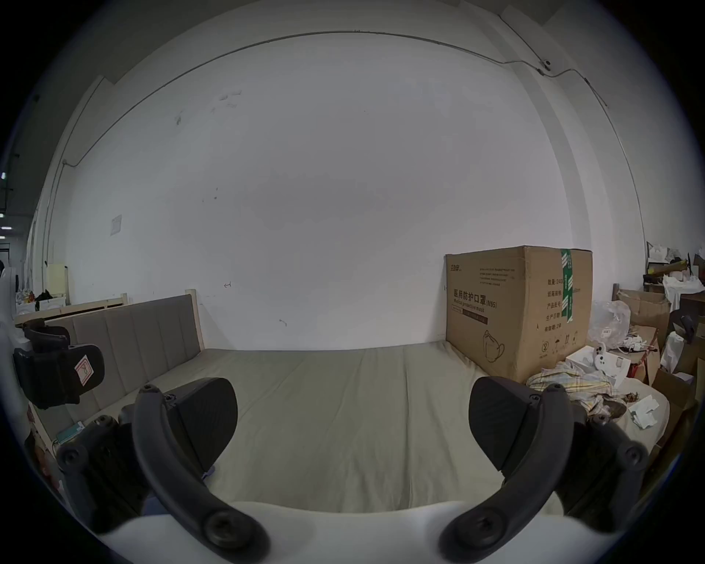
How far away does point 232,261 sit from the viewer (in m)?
1.07

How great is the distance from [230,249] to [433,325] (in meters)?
1.25

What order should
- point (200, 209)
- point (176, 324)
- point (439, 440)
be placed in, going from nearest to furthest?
1. point (439, 440)
2. point (176, 324)
3. point (200, 209)

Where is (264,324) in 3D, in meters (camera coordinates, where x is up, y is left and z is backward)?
(-0.237, 0.494, -1.097)

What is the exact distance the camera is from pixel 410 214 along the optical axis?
3.500 ft

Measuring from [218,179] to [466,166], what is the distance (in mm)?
1542

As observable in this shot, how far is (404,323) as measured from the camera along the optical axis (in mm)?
1111

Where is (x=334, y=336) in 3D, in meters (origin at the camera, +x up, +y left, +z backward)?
(-0.292, 0.097, -1.107)

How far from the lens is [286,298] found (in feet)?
3.58

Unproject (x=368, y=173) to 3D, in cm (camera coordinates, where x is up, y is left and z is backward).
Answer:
(59.6, -9.0, -104.7)

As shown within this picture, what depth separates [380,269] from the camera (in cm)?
108.9

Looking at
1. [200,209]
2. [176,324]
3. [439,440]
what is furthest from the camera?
[200,209]

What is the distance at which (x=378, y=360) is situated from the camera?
933 millimetres

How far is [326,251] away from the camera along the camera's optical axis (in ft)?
3.54

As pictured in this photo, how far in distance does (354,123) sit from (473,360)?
143.3 centimetres

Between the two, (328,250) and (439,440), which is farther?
(328,250)

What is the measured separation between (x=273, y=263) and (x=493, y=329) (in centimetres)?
108.9

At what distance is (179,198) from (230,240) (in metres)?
0.59

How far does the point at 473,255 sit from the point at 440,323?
46.4cm

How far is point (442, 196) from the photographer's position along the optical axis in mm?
1055

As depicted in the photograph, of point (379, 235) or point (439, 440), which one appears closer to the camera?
point (439, 440)

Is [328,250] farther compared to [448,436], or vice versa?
[328,250]

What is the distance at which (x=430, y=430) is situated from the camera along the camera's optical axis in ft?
1.44
